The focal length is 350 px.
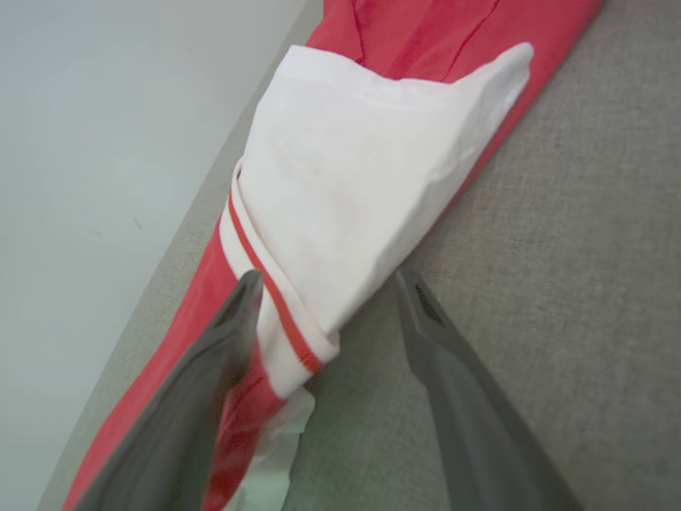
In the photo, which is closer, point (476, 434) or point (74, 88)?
point (476, 434)

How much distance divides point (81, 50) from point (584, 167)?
21.01 inches

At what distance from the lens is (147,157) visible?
0.467 meters

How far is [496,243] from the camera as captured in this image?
11.8cm

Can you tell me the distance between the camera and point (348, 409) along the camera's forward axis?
0.115 m

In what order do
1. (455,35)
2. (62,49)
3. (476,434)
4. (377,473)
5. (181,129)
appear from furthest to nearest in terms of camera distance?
(181,129) → (62,49) → (455,35) → (377,473) → (476,434)

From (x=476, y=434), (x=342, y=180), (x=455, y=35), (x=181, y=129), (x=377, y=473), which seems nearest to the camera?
(x=476, y=434)

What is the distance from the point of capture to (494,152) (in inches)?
5.36

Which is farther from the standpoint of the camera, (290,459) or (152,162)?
(152,162)

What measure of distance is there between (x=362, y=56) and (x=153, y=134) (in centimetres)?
38.5

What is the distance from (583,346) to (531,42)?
12.4cm

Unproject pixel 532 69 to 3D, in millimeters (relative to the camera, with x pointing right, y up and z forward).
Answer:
(76, 73, 140)

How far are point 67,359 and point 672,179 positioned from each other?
0.567 meters

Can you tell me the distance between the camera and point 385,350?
0.389ft

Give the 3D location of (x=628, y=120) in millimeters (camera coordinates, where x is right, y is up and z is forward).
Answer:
(96, 45, 117)

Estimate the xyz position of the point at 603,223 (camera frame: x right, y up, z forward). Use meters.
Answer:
(0.079, 0.009, 0.106)

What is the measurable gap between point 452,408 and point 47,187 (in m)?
0.503

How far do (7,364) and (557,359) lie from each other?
53.9 cm

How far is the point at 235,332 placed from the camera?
8.1cm

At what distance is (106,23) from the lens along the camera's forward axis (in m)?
0.418

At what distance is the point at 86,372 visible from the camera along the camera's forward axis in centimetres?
42.9

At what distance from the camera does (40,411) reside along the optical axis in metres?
0.395
